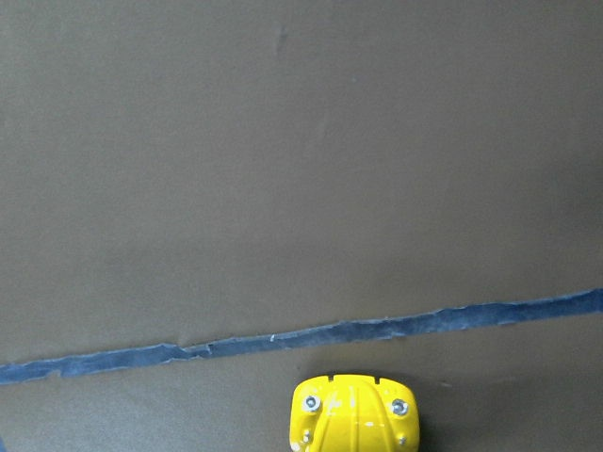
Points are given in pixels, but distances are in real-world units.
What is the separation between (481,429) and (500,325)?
0.05 meters

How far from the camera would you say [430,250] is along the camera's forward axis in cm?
15.8

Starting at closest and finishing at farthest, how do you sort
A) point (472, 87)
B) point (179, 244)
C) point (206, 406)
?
point (472, 87) → point (179, 244) → point (206, 406)

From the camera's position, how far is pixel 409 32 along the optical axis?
5.42 inches

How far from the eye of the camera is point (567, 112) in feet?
0.46

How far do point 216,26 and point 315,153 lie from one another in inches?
2.04

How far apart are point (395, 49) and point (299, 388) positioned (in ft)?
0.41

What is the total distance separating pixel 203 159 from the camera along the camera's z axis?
15.5 centimetres

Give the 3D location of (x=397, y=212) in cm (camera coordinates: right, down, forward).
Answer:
(3.4, -0.6, 15.5)

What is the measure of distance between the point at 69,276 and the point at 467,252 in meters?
0.15

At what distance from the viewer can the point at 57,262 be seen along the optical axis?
17.1cm

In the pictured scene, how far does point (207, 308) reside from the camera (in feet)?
0.56

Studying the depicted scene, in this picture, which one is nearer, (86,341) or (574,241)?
(574,241)

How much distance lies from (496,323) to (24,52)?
0.19 metres

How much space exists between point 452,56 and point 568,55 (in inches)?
1.40

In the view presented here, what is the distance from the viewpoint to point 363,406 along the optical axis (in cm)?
15.8

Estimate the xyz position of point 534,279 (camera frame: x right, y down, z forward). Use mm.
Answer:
(84, 18, 158)

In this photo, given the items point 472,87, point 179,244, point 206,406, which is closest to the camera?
point 472,87

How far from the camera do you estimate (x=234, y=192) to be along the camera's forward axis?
157 mm

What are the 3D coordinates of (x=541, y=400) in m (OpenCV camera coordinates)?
(0.095, 0.068, 0.173)

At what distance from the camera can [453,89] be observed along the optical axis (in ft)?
0.47

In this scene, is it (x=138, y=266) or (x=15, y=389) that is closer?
(x=138, y=266)

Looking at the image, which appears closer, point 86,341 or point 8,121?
point 8,121
